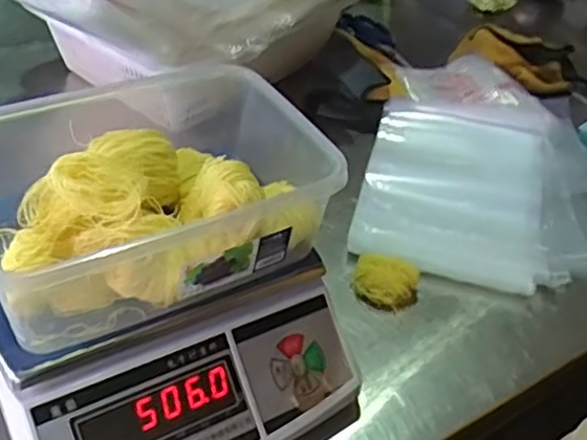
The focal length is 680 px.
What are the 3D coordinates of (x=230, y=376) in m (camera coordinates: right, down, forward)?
(-0.050, 0.123, 0.535)

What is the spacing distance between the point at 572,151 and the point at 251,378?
0.583 meters

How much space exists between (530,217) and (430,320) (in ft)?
0.714

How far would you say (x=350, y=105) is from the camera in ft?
3.046

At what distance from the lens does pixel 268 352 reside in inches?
21.81

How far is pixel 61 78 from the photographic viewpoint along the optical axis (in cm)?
96.5

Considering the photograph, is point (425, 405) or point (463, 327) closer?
point (425, 405)

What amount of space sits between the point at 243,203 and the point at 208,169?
0.057 m

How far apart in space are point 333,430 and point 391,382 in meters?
0.070

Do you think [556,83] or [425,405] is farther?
[556,83]

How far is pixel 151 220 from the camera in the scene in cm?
47.4

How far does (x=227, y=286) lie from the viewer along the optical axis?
0.527 metres

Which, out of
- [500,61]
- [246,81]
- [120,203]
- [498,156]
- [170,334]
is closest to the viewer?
[120,203]

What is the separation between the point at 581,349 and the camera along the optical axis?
699mm

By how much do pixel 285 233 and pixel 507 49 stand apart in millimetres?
699

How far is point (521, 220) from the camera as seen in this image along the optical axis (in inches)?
32.10

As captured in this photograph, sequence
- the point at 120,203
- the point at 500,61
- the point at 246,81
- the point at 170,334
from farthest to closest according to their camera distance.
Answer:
the point at 500,61, the point at 246,81, the point at 170,334, the point at 120,203

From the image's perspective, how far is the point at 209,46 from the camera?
29.89 inches

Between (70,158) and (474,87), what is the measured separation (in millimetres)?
690

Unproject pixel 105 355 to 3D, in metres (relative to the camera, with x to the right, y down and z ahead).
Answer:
(-0.138, 0.099, 0.495)

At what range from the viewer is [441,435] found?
599 mm

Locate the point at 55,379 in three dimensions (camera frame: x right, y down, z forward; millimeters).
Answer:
(-168, 113, 476)
